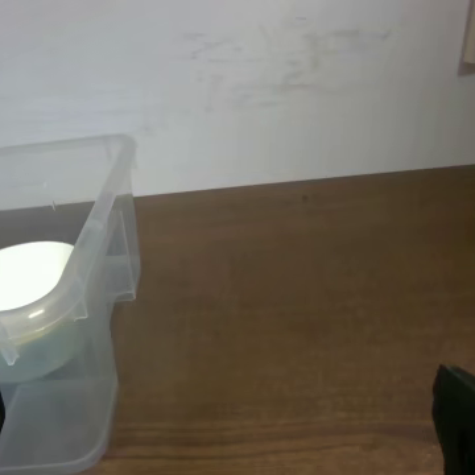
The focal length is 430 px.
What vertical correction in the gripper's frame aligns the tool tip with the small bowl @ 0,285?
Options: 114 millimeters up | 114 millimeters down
114 millimeters down
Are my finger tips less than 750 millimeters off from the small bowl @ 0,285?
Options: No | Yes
Yes
